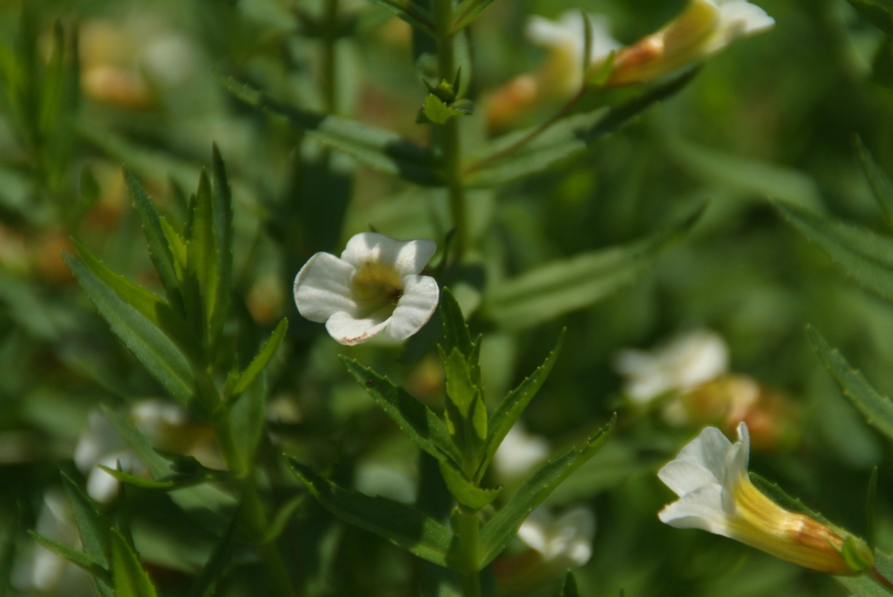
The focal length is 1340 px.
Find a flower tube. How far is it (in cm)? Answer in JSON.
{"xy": [748, 507], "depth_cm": 12.9}
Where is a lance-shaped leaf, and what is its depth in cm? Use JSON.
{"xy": [559, 139], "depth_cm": 15.3}
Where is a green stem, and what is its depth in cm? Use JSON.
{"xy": [253, 510], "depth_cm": 13.5}
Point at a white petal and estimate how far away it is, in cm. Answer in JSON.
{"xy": [389, 252], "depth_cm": 13.4}
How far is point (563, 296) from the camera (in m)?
0.17
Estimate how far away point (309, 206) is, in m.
0.17
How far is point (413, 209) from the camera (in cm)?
18.4
